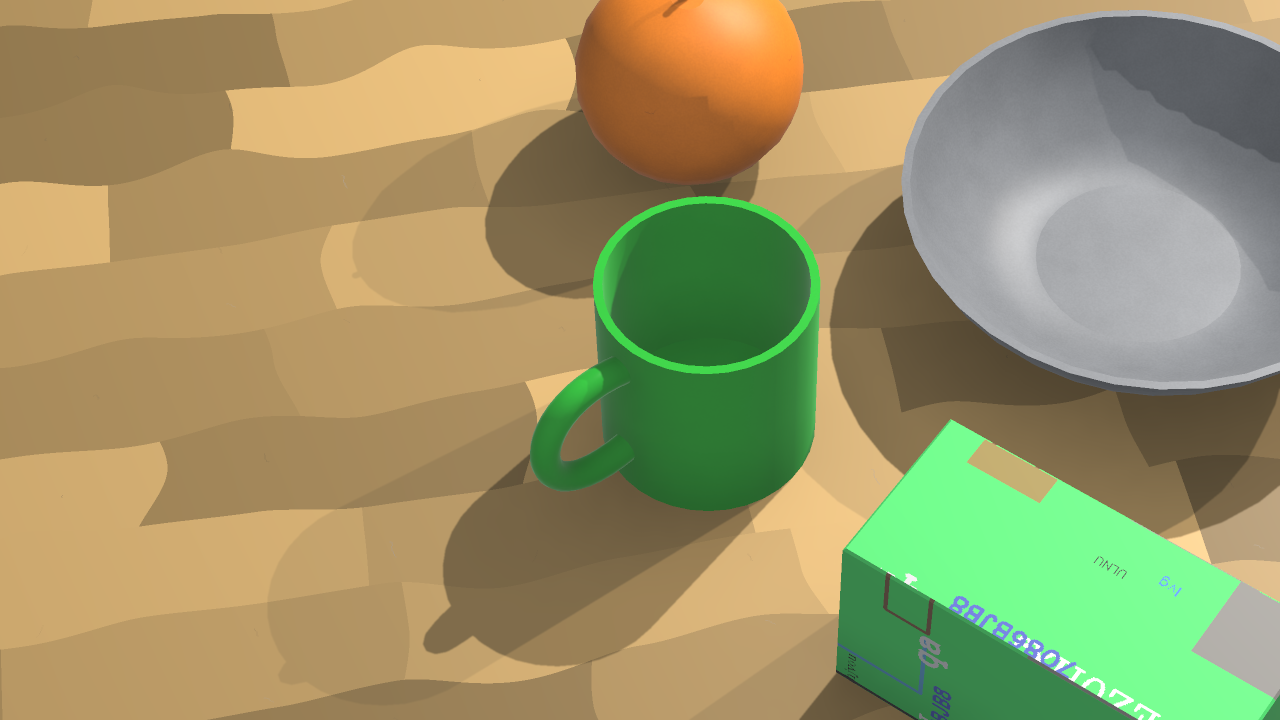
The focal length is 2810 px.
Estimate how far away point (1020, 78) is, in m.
1.01
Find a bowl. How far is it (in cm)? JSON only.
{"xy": [1110, 199], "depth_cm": 100.8}
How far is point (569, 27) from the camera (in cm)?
107.3
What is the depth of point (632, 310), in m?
0.94
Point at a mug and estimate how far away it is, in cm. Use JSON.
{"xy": [696, 314], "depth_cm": 96.5}
